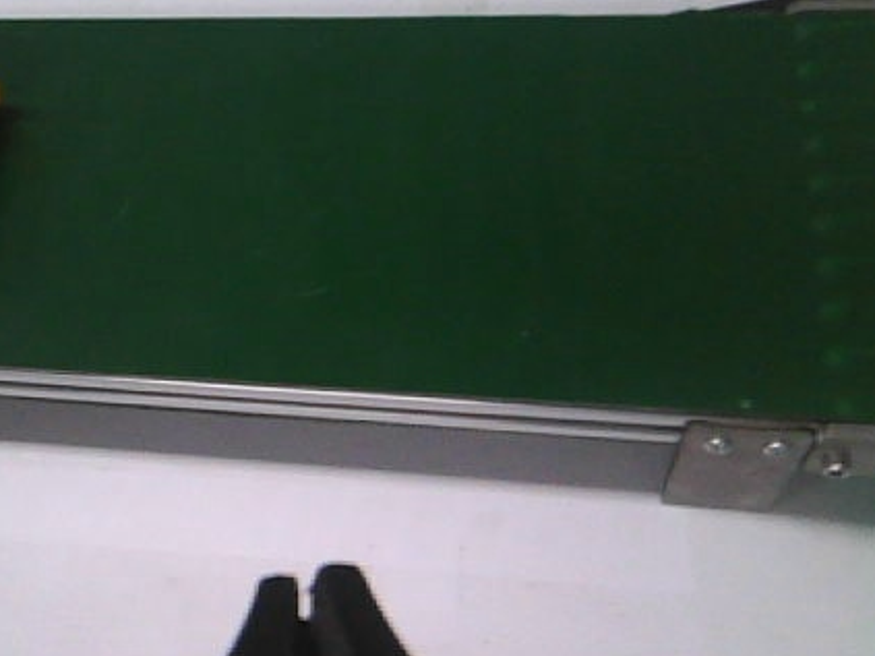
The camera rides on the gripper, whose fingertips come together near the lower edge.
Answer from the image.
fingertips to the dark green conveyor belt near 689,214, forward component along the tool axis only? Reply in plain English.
Measured along the approach axis, the fingertips are short of the dark green conveyor belt near 689,214 by 8.1 in.
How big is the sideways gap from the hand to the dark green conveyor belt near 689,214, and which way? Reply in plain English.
Lining my fingers up with the dark green conveyor belt near 689,214 takes a sideways move of 4.5 in right.
